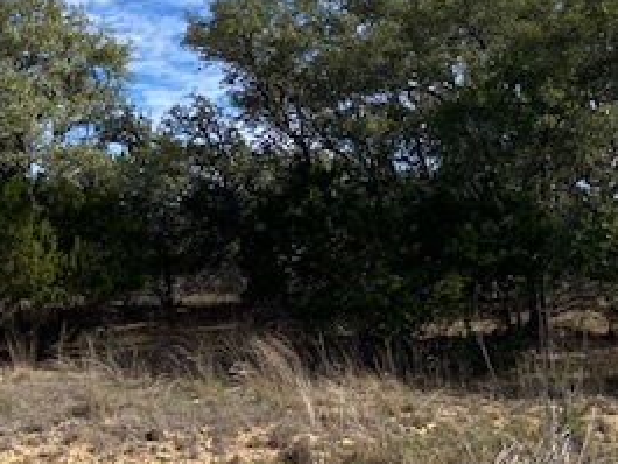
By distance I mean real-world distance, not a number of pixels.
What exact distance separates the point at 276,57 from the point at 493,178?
4766 mm

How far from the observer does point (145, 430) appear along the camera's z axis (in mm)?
12445

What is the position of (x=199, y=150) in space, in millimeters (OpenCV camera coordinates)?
(-2340, -1742, 20664)

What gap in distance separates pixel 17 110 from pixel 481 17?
8.43 metres

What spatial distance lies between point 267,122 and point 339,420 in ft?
31.3

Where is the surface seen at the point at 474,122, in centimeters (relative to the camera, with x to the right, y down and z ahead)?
(266, -179, 1603)

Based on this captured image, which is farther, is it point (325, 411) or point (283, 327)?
point (283, 327)

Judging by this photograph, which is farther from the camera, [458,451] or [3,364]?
[3,364]

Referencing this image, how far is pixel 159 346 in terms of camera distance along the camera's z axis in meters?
19.0

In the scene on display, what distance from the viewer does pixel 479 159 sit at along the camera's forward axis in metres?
16.2

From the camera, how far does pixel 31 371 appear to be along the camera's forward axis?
680 inches

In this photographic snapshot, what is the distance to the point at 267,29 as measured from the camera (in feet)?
60.5

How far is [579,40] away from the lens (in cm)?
1504

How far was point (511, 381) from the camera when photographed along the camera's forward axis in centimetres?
1533

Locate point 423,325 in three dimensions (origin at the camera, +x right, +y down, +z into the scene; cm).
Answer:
(182, 148, 1640)

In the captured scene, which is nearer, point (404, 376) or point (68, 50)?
point (404, 376)

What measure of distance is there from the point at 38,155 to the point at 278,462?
32.8 ft

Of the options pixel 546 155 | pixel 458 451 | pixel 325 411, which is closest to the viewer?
pixel 458 451

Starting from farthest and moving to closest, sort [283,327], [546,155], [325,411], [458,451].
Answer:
[283,327] > [546,155] > [325,411] > [458,451]

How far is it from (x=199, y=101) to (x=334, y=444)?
434 inches

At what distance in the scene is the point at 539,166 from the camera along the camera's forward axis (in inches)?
631

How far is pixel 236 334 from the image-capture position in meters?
18.8

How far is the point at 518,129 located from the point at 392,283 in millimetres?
3181
